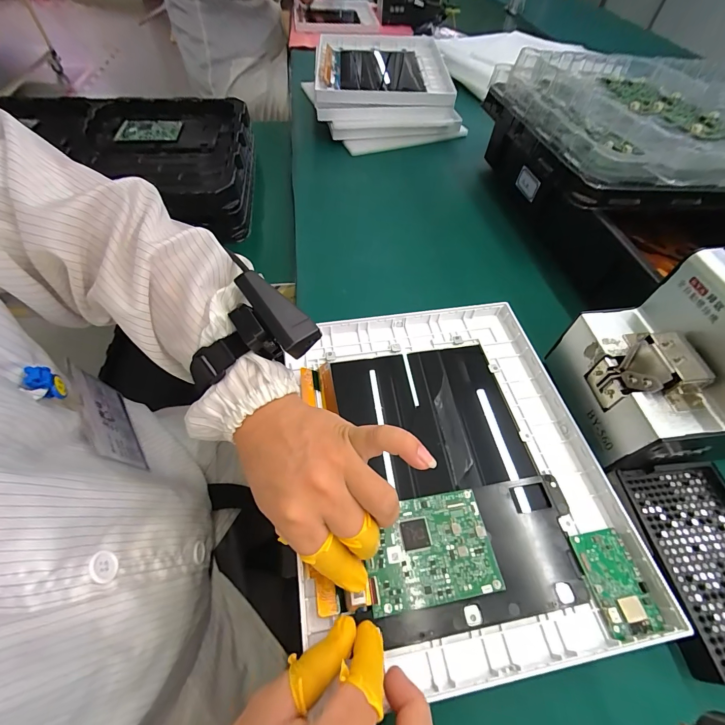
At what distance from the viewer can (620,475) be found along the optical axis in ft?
0.975

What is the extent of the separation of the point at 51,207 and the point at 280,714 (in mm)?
320

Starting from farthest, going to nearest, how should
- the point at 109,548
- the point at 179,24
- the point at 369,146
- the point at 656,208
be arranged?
the point at 179,24, the point at 369,146, the point at 656,208, the point at 109,548

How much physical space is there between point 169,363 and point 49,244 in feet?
0.342

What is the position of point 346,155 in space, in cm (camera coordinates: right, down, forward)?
(-3.3, -42.2, 70.1)

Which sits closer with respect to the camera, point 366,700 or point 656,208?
point 366,700

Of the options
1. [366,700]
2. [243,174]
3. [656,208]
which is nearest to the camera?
[366,700]

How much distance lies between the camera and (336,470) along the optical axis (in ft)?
0.683

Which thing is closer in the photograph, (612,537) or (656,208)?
(612,537)

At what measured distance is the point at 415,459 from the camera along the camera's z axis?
206mm

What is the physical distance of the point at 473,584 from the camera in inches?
9.55

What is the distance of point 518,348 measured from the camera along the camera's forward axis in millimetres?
375

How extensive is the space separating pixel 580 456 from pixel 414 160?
65.1cm

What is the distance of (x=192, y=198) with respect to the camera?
45.9 centimetres

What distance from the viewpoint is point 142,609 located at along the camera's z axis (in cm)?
23.8

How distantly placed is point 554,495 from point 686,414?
11.3cm

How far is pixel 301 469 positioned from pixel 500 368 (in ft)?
0.795

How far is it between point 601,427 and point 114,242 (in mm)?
411

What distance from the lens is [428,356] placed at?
1103 mm

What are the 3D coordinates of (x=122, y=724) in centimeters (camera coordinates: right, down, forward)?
(-15.2, 22.8, 21.7)

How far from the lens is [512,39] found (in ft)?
3.418

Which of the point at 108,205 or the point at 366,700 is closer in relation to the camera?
the point at 366,700

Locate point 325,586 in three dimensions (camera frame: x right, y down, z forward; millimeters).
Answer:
(-26, 157, 242)
